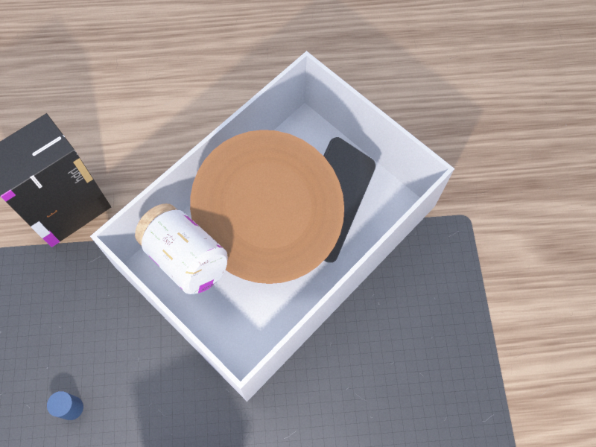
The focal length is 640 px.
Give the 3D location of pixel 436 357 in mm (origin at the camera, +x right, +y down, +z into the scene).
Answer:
(183, 177, 842)

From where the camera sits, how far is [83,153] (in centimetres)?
95.2

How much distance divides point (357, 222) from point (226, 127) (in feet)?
0.751

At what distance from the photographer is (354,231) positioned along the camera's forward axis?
90.5cm

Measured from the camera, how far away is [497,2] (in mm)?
1068

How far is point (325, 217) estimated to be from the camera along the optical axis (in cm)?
78.5

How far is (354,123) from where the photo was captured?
914mm

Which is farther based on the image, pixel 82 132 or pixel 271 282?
pixel 82 132

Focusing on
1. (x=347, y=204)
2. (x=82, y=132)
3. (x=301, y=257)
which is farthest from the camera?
(x=82, y=132)

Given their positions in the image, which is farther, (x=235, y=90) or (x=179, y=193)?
(x=235, y=90)

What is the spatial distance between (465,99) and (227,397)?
0.573 m

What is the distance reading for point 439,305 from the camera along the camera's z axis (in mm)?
870

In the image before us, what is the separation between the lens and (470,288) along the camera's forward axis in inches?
34.60

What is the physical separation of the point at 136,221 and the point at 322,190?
9.72 inches

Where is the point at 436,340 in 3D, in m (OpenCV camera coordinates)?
(0.185, 0.155, 0.851)

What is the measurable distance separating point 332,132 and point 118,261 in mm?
382

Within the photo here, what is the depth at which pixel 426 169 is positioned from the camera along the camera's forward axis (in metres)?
0.856
